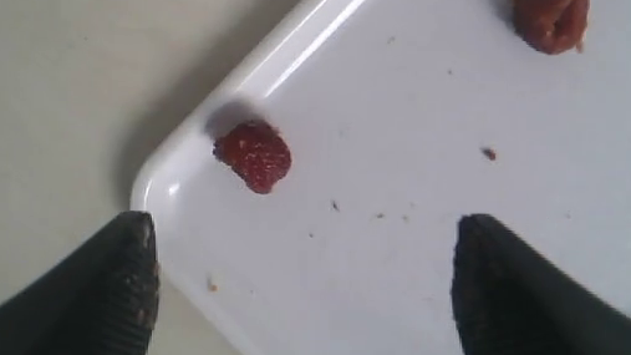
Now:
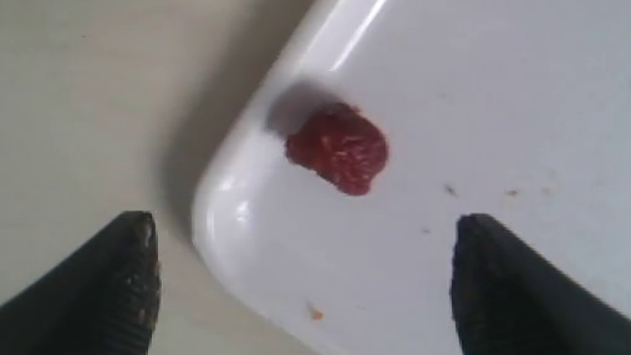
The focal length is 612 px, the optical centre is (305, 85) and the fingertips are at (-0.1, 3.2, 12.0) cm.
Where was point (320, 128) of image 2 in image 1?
[240, 134]
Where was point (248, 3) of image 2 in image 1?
[212, 34]
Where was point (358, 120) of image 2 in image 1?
[272, 136]
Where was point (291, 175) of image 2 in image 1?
[215, 168]
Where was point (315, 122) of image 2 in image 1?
[238, 130]
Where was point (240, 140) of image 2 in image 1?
[182, 136]
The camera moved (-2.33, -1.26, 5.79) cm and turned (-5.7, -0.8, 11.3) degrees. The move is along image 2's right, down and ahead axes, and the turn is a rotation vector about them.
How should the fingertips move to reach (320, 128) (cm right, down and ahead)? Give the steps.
In image 1: (240, 134)
Lens distortion: small
With the camera's turn undone = (240, 134) rotated by (5.7, 0.8, -11.3) degrees = (254, 84)
Disparity in x = 254 - 320 = -66 px
Pixels from centre = 254 - 305 = -51 px
Depth = (focal length * move right - pixels from centre * move ahead) / disparity = (612 * (-2.33) - (-51) * 5.79) / (-66) = (-1425.96 - (-295.29)) / (-66) = -1130.67 / (-66) = 17.1 cm
Right of the camera = (x - centre x) * depth / focal length = (320 - 305) * 17.1 / 612 = 0.4 cm
Down from the camera = (y - centre y) * depth / focal length = (128 - 85) * 17.1 / 612 = 1.2 cm
Offset = (right, down, depth) - fingertips = (0.4, 1.2, 17.1) - (-0.1, 3.2, 12.0) = (0.5, -2.0, 5.1) cm
Would closing now pinch that exact spot? no
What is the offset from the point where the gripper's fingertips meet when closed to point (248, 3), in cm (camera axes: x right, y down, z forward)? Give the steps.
In image 1: (212, 34)
Lens distortion: small
With the camera's turn undone = (212, 34) rotated by (5.7, 0.8, -11.3) degrees = (205, -9)
Disparity in x = 205 - 248 = -43 px
Pixels from centre = 205 - 305 = -100 px
Depth = (focal length * move right - pixels from centre * move ahead) / disparity = (612 * (-2.33) - (-100) * 5.79) / (-43) = (-1425.96 - (-579)) / (-43) = -846.96 / (-43) = 19.7 cm
Right of the camera = (x - centre x) * depth / focal length = (248 - 305) * 19.7 / 612 = -1.8 cm
Down from the camera = (y - centre y) * depth / focal length = (3 - 85) * 19.7 / 612 = -2.6 cm
Offset = (right, down, depth) - fingertips = (-1.8, -2.6, 19.7) - (-0.1, 3.2, 12.0) = (-1.7, -5.8, 7.7) cm
Would closing now pinch that exact spot? no
